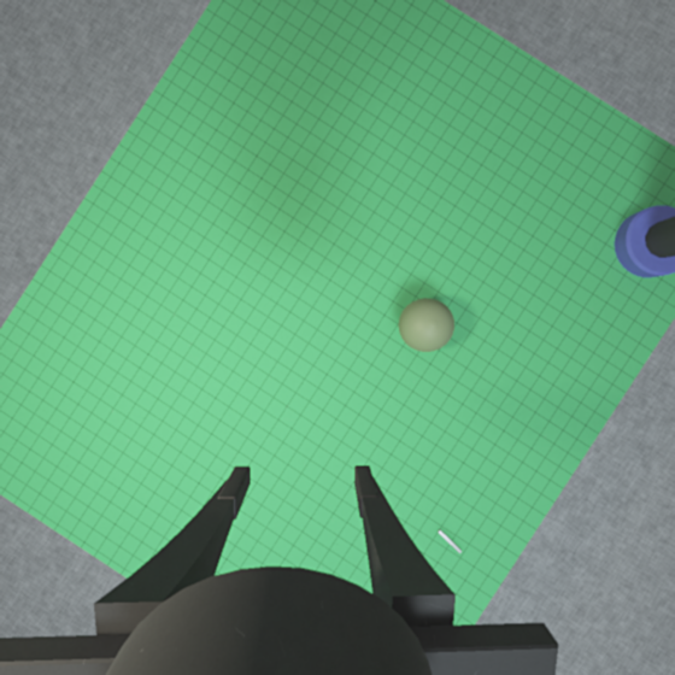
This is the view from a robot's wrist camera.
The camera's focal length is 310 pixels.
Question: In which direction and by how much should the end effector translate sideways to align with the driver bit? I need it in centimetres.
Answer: 17.7 centimetres to the right.

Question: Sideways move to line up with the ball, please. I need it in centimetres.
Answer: 12.7 centimetres to the right.

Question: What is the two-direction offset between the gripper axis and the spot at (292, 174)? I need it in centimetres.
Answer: 3.1 centimetres to the left, then 26.0 centimetres up.

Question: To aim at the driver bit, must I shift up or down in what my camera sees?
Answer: Down.

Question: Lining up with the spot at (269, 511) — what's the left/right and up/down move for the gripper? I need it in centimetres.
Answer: 6.4 centimetres to the left, then 19.4 centimetres down.

